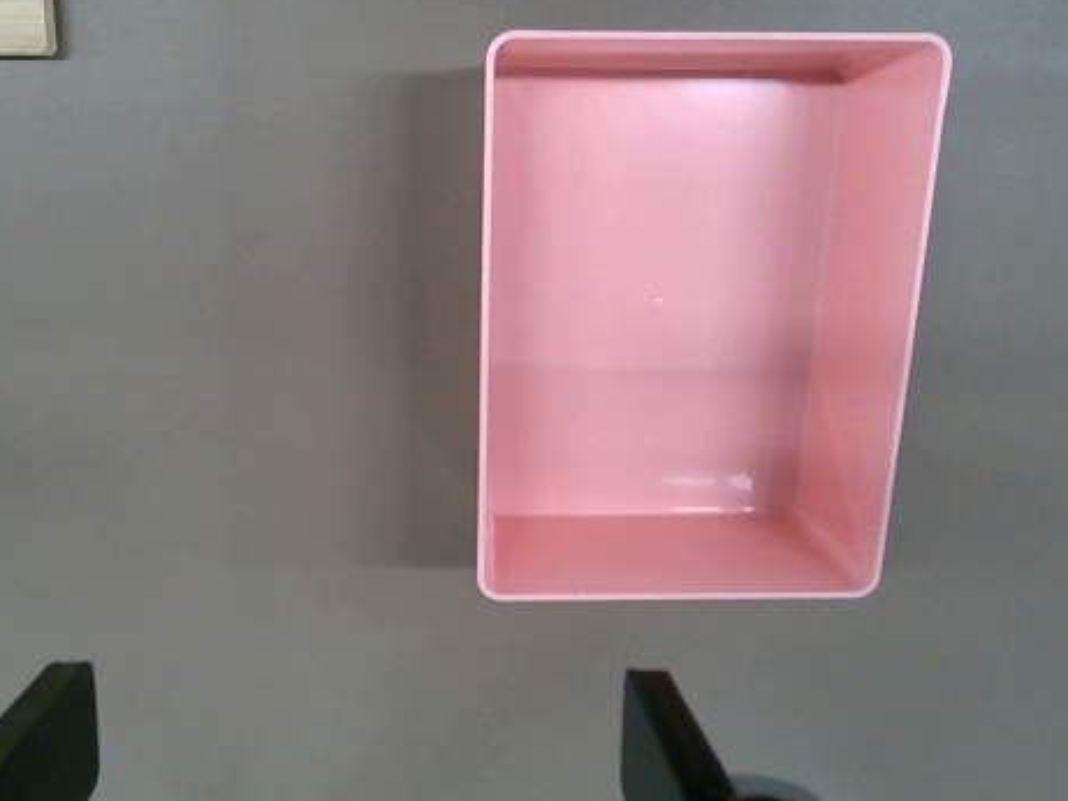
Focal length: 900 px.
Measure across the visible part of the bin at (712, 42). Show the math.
True size ≈ 25.4 cm
Edge pixels: (481, 315), (917, 321)
Apparent size = √((917 - 481)² + (321 - 315)²) = 436 px
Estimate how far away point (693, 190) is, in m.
0.567
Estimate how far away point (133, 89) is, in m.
0.551
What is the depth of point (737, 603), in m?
0.642
